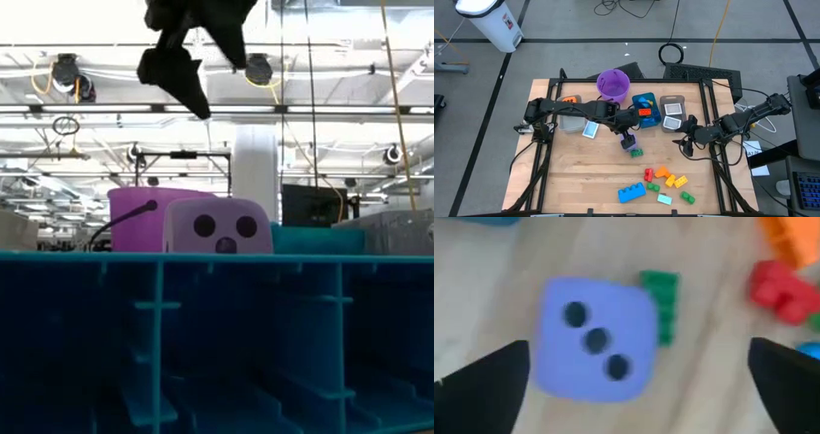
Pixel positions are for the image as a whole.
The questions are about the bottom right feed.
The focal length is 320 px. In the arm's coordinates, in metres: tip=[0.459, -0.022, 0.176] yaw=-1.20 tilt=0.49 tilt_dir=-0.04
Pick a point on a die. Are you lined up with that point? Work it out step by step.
Die: at (593, 340)
Going straight down, the gripper lands at: (592, 338)
Error right in the picture ≈ 0.002 m
Error up in the picture ≈ -0.002 m
Picture right, in the arm's axes = (cos(yaw), sin(yaw)) = (cos(-1.20), sin(-1.20)) = (0.362, -0.932)
Picture up, in the arm's axes = (-sin(yaw), cos(yaw)) = (0.932, 0.362)
Move = error right · picture right + error up · picture up = 0.002 · (0.362, -0.932) + (-0.002) · (0.932, 0.362) = (-0.001, -0.003) m
Target = tip + move = (0.459, -0.022) + (-0.001, -0.003) = (0.458, -0.025) m
Length of the move = √((-0.001)² + (-0.003)²) = 0.003 m
Lined up (within 0.02 m)? 0.003 < 0.02, so yes
